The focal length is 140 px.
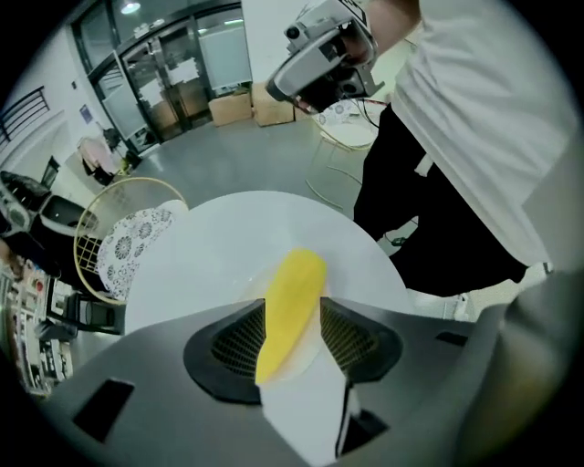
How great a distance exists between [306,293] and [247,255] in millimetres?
107

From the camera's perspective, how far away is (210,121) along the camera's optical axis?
7.921 feet

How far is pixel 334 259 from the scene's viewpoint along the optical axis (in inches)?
7.64

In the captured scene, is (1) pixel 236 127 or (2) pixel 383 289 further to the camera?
(1) pixel 236 127

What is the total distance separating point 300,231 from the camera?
21.7 centimetres

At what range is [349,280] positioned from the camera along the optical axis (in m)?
0.18

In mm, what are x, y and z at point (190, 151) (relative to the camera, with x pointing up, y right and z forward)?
(1370, -1753, 1841)

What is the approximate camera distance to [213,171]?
1.48 m

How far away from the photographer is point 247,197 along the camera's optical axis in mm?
248

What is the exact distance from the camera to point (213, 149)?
1.73 meters

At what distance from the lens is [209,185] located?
1.37 m

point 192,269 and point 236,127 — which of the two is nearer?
point 192,269

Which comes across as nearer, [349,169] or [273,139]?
[349,169]

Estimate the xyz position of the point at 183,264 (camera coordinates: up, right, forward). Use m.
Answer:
(-0.058, -0.190, 0.201)

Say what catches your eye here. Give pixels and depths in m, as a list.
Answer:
- cob (290, 300): 0.154 m

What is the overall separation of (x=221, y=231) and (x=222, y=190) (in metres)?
1.31

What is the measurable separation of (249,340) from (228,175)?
1644mm

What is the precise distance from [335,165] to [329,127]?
0.57 m
